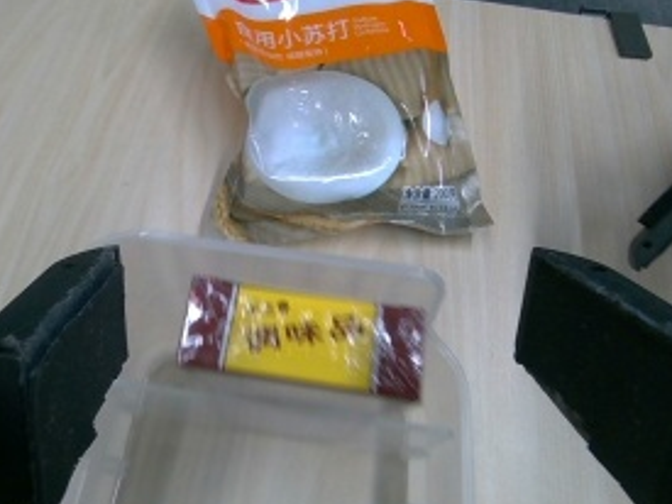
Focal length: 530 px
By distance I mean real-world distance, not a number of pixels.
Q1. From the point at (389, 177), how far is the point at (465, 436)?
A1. 5.5 in

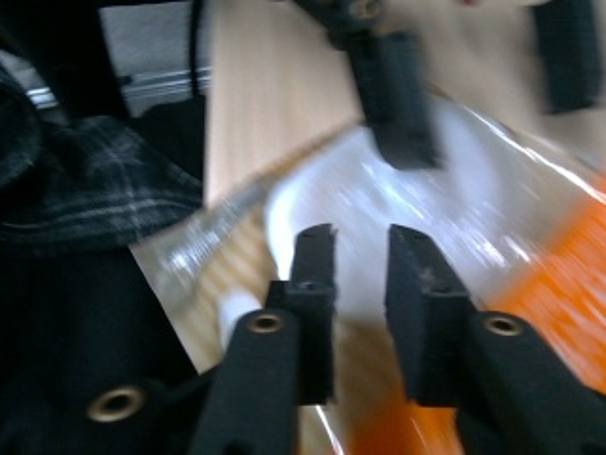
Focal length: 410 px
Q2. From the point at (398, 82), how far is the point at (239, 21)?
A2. 7.3 in

